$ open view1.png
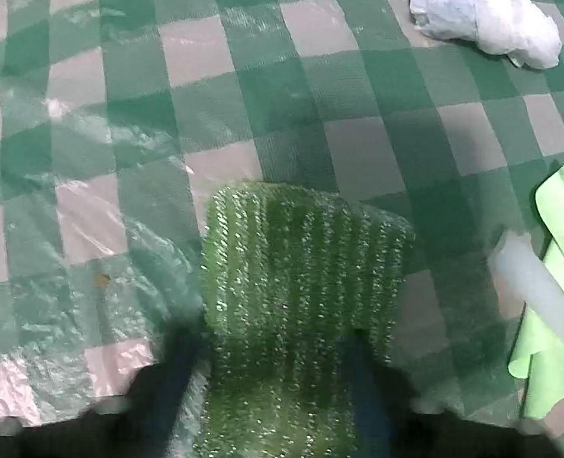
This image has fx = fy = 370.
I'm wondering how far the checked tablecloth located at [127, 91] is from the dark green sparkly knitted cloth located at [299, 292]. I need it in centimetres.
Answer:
about 11.5 cm
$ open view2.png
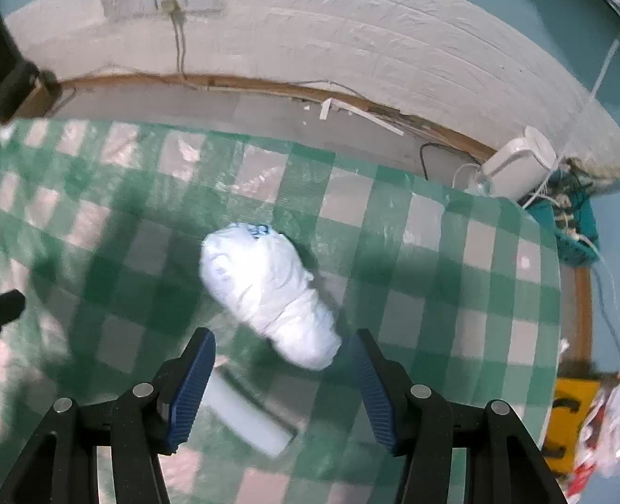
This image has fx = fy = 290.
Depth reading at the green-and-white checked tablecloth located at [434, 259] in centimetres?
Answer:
about 19.5 cm
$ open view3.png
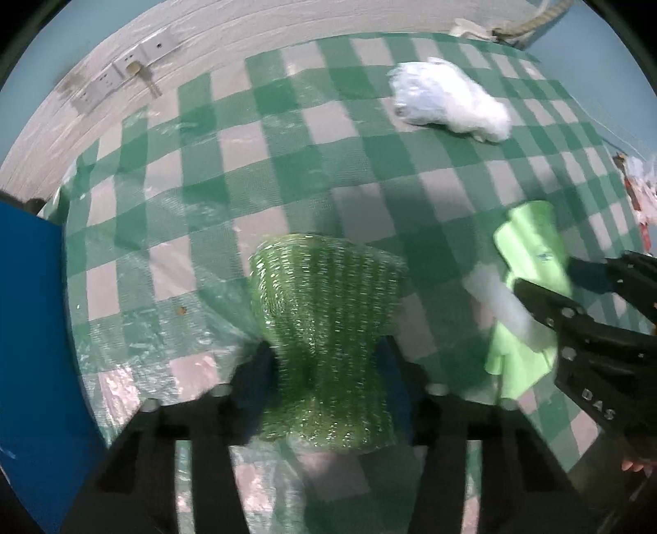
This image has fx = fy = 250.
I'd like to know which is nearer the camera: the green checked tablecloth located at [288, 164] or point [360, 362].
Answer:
point [360, 362]
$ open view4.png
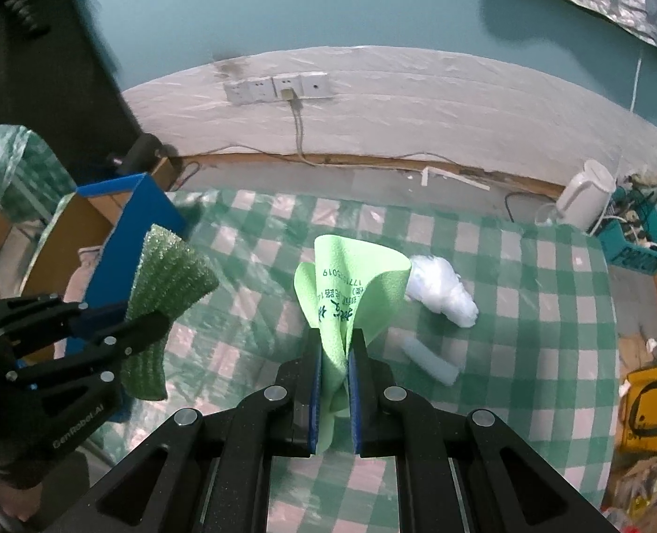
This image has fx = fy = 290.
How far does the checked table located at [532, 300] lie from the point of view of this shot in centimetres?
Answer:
about 28.2 cm
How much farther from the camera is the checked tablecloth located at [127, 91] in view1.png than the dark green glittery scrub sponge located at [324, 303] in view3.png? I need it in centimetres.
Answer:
3.1 cm
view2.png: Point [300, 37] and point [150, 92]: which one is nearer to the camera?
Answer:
point [300, 37]
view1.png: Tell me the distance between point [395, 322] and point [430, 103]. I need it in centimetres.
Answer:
about 10.2 cm
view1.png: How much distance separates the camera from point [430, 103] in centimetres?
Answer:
about 15.6 cm
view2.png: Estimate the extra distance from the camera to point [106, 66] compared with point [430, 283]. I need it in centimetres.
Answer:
about 40.5 cm
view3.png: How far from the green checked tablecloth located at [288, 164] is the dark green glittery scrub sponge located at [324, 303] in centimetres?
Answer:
about 8.8 cm
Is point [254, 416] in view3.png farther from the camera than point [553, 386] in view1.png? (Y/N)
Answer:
N
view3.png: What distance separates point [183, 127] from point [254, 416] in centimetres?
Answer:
about 19.0 cm
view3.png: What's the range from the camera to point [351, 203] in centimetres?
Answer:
about 14.0 cm
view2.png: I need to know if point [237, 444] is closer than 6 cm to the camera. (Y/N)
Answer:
N
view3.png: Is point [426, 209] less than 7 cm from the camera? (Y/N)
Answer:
N
